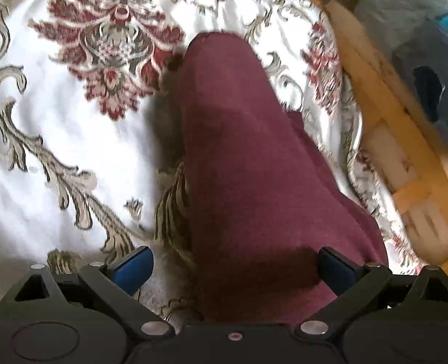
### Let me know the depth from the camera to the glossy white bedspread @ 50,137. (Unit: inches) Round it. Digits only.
6

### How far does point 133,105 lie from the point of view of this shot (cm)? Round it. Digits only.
22

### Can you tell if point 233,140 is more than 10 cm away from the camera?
Yes

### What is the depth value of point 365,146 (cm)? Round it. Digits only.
54

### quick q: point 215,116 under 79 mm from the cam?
No

